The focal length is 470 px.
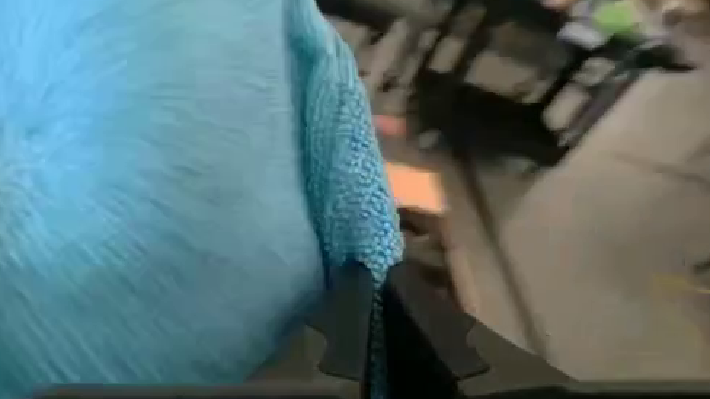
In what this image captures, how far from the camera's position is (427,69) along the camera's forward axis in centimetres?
205.5

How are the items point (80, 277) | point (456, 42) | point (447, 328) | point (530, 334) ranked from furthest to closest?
point (456, 42) → point (530, 334) → point (80, 277) → point (447, 328)

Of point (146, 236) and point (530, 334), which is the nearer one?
point (146, 236)

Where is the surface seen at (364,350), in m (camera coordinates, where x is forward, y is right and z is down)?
(0.066, 0.001, 0.021)

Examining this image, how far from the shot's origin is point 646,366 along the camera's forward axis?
1.76m

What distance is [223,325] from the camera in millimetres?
102

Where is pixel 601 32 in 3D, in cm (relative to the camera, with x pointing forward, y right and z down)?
(172.0, 87.8, -59.5)

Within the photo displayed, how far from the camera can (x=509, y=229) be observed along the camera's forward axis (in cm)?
201.3

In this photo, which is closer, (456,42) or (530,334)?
(530,334)

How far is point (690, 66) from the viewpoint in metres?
1.85

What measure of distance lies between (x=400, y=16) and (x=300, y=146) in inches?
23.66

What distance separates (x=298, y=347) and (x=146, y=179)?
6.2 centimetres

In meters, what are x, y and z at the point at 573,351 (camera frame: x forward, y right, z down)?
(1.677, 0.766, 0.534)

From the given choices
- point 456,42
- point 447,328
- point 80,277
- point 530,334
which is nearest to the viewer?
point 447,328

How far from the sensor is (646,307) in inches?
78.63

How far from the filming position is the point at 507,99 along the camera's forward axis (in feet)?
7.42

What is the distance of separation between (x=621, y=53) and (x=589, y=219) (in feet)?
2.68

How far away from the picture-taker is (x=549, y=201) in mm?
2255

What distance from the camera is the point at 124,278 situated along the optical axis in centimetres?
9.9

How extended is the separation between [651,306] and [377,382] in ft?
7.59

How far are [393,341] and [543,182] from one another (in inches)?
96.36

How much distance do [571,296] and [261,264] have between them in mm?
1998

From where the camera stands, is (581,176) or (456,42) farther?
(581,176)
